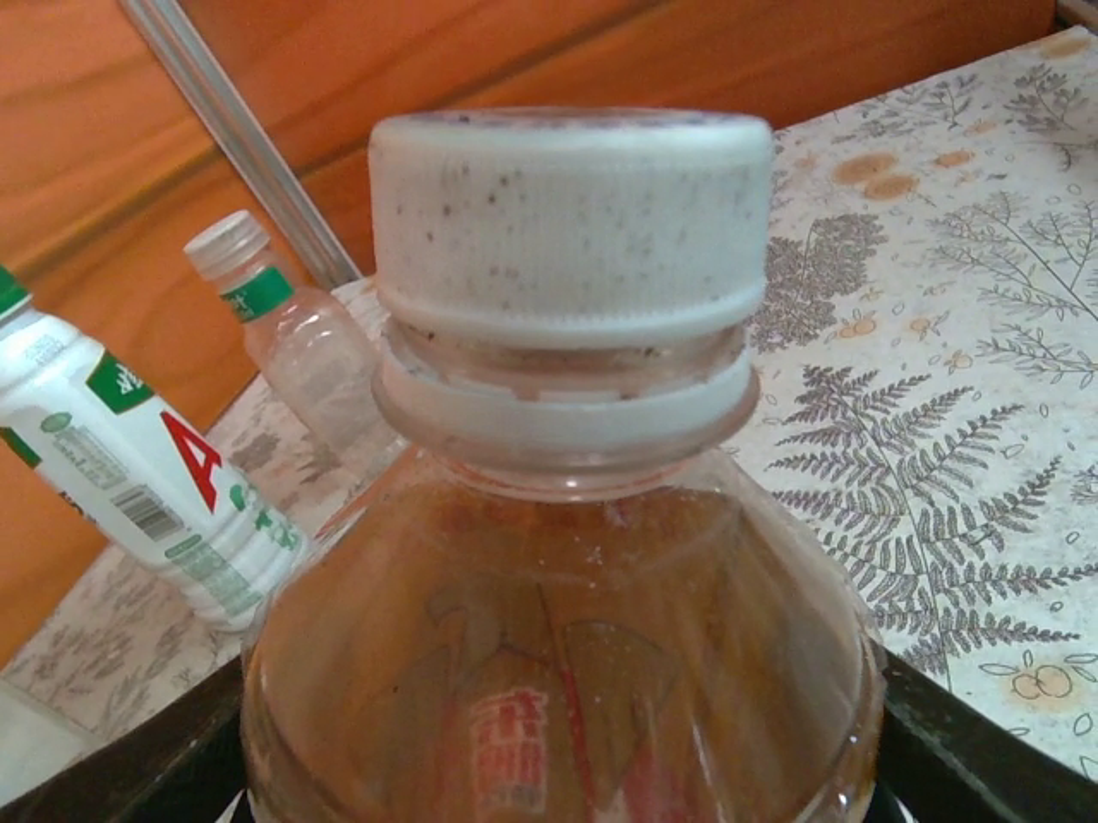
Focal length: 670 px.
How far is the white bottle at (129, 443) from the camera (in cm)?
27.9
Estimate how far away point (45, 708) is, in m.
0.256
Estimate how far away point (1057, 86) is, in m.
0.405
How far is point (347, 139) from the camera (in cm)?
70.1
